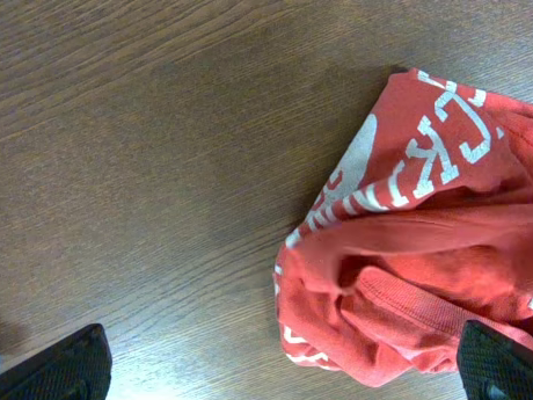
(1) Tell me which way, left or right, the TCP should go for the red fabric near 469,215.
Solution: right
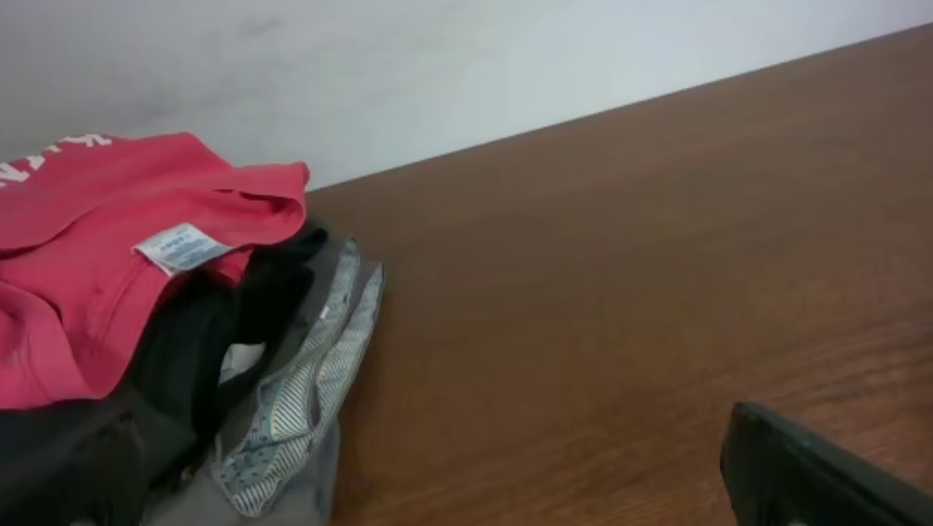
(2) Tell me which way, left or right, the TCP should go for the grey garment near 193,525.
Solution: left
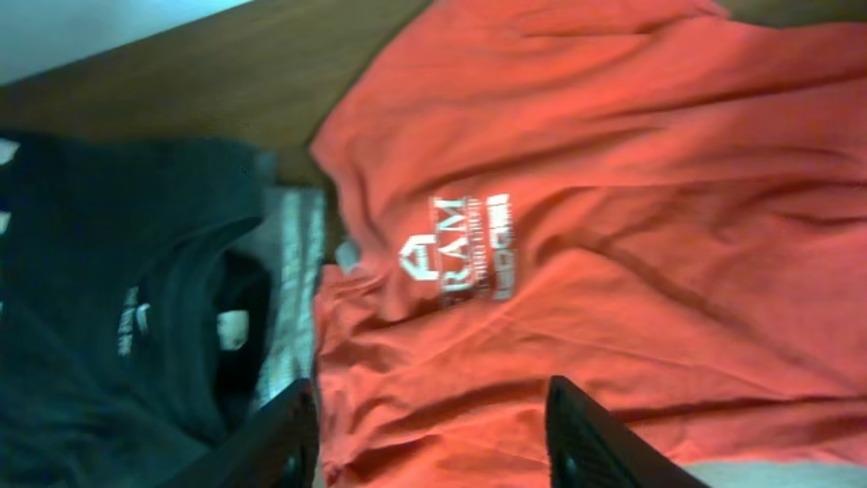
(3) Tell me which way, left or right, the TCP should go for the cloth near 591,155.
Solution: right
